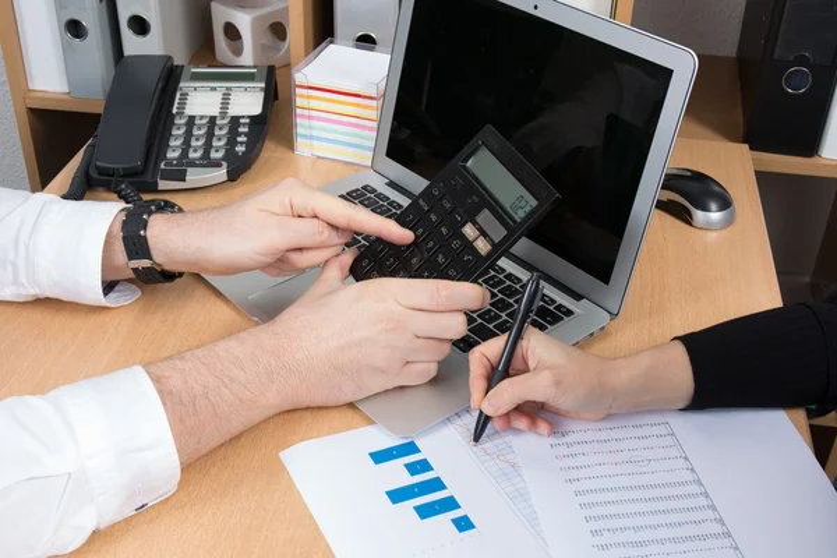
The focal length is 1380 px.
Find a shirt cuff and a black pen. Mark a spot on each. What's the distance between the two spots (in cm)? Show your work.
Shirt cuff: at (122, 441), depth ≈ 104.3 cm
Black pen: at (512, 343), depth ≈ 110.7 cm
Gap in the image plane ≈ 30.8 cm
Depth gap = 110.7 - 104.3 = 6.4 cm
Straight-line distance = sqrt(gap in the image plane^2 + depth gap^2) = sqrt(30.8^2 + 6.4^2) = 31.5 cm
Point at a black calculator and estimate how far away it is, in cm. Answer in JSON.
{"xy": [463, 215], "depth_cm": 116.0}
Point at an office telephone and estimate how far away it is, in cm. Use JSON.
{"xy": [179, 126], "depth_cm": 144.7}
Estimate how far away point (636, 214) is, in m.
1.18
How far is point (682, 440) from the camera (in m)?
1.12
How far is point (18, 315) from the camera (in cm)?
122.7
